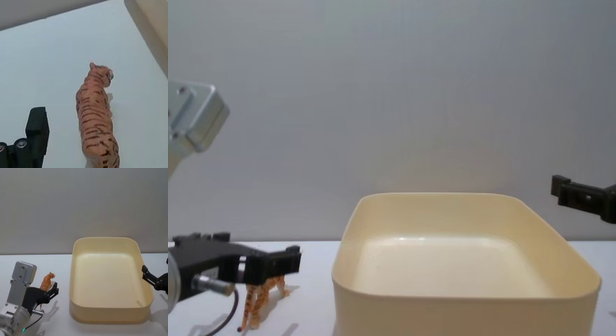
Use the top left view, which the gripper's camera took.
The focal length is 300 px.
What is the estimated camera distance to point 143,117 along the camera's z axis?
0.888 feet

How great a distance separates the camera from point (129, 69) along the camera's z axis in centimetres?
30.9

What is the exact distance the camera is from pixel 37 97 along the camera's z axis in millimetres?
304

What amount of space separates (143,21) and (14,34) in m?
0.16

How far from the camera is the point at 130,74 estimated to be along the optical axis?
305 mm

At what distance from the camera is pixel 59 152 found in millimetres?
263

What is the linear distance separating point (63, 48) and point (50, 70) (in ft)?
0.12

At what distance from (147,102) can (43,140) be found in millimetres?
140

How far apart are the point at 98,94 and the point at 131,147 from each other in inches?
2.22

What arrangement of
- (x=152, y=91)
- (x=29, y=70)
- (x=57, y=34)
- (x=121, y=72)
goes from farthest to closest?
(x=57, y=34) → (x=29, y=70) → (x=121, y=72) → (x=152, y=91)

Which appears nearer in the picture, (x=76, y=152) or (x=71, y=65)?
(x=76, y=152)

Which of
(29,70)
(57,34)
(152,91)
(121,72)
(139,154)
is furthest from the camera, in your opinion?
(57,34)

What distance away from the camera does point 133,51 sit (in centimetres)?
32.5

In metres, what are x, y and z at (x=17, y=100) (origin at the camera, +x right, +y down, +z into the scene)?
(-0.065, 0.016, 0.305)

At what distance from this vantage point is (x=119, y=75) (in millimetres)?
306

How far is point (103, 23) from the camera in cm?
36.4

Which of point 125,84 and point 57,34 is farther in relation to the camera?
point 57,34

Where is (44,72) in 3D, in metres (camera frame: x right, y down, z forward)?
(-0.042, -0.013, 0.325)

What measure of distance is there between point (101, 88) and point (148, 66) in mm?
91

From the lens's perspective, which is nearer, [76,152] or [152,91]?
[76,152]

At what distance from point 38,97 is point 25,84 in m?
0.02

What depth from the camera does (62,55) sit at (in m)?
0.34

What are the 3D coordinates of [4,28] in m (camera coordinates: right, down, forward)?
(-0.103, -0.072, 0.392)
